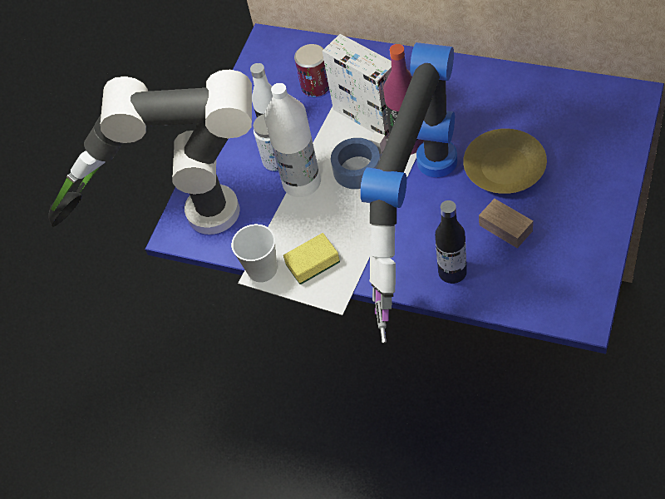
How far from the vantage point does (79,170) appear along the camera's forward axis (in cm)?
227.4

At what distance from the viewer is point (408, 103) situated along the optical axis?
215.3 cm

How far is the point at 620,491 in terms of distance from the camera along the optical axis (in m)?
2.872

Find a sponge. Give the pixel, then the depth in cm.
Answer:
(311, 258), 230.7 cm

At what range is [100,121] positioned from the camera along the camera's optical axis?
219.4 centimetres

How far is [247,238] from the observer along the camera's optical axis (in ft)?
7.584

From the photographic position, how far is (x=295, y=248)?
2.326 meters

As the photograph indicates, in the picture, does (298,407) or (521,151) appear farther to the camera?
(298,407)

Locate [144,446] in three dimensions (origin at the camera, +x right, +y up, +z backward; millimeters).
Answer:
(-537, -561, -3121)

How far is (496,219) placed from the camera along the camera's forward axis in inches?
90.79

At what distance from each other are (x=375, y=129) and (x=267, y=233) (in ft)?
1.306

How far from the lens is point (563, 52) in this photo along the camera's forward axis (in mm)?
2532

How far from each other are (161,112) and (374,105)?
50.6 centimetres

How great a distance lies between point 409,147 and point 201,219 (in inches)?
21.17

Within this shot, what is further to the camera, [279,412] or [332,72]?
[279,412]

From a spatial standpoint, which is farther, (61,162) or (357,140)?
(61,162)

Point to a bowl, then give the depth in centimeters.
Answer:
[64,208], 244.3 centimeters

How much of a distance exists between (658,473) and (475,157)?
106.1 centimetres

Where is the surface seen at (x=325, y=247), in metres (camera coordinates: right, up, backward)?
(-0.015, 0.004, -2.318)
